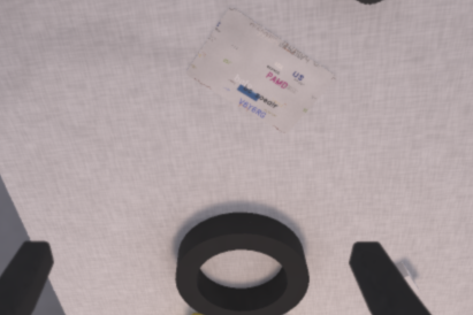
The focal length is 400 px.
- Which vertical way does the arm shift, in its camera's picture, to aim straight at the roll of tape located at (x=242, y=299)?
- Move the hand down.
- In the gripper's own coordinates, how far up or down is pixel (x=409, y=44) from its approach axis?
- Target offset 0.019 m up.
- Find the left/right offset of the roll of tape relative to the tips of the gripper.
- About 0.039 m right, I think.
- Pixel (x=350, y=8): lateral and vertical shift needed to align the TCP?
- Go 0.091 m right and 0.041 m up.
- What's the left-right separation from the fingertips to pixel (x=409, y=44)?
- Roughly 0.132 m right.
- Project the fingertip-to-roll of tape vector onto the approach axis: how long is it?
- About 0.154 m, forward only.
